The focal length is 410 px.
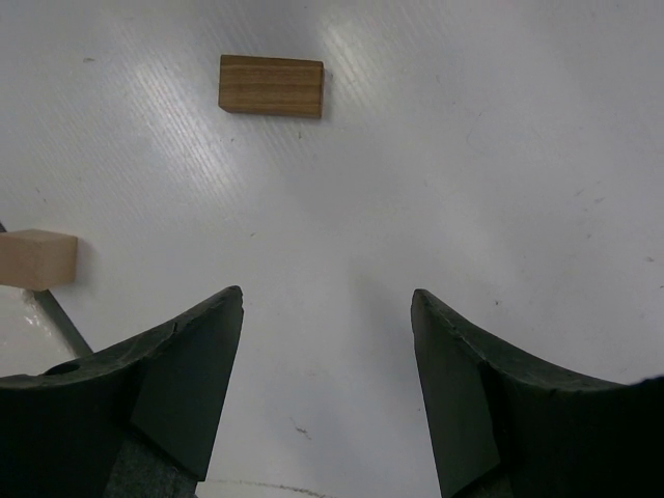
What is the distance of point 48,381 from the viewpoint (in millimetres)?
65

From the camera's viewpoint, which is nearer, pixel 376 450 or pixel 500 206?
pixel 500 206

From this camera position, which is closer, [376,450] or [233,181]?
[233,181]

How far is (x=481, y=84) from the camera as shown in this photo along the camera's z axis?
0.244m

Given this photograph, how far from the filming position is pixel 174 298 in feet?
0.874

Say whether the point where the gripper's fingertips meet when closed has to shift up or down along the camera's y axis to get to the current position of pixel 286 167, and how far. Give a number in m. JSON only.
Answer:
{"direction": "up", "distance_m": 0.068}

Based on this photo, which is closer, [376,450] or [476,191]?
[476,191]

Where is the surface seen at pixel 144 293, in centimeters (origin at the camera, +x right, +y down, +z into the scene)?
(-12.8, 3.0, 26.6)

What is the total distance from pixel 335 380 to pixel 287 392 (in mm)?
33

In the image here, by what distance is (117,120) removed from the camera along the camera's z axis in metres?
0.252

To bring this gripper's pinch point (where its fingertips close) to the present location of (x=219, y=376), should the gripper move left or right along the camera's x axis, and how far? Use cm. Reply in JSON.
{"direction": "left", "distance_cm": 3.1}

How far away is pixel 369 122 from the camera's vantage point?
249 millimetres

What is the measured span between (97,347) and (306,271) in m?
0.152

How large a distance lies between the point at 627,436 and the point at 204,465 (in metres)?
0.105

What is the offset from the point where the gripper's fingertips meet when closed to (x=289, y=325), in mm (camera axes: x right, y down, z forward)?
(-28, 33, 118)

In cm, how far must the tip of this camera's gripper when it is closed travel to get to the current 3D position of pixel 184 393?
6.4

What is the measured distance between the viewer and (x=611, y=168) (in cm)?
24.9

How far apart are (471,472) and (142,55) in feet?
0.899

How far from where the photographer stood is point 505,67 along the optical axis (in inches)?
9.54

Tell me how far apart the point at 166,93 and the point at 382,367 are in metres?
0.221

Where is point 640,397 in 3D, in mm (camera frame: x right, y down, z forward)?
(29, 15, 40)

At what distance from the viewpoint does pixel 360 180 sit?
0.253 metres

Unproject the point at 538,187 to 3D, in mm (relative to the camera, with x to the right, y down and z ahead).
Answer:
(123, -37, 251)

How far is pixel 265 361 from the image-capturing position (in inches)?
10.66

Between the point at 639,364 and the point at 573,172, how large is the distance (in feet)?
0.442
